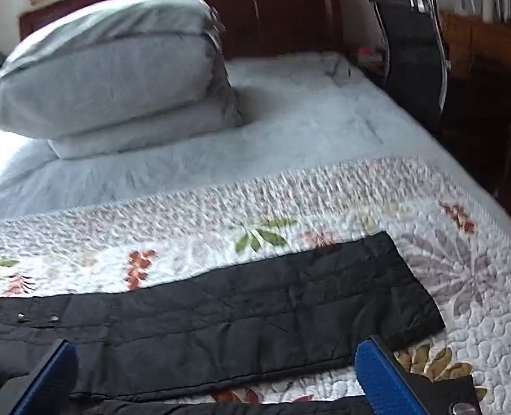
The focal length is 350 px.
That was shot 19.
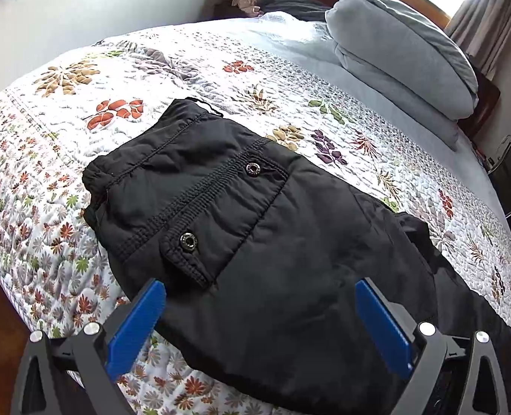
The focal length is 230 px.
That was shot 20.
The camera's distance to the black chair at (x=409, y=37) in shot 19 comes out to 1.12 m.
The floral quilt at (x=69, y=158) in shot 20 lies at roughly 0.18 m from the camera.
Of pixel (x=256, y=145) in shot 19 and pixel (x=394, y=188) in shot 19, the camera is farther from pixel (x=256, y=145) in shot 19.
